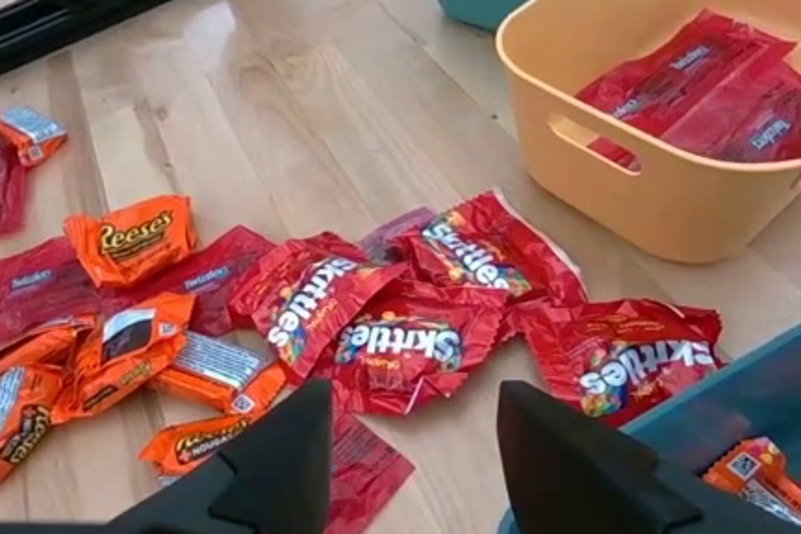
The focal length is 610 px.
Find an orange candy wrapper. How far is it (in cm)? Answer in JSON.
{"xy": [130, 243], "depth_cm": 33.8}
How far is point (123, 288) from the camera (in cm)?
32.9
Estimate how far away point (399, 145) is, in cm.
36.4
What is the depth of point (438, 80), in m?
0.391
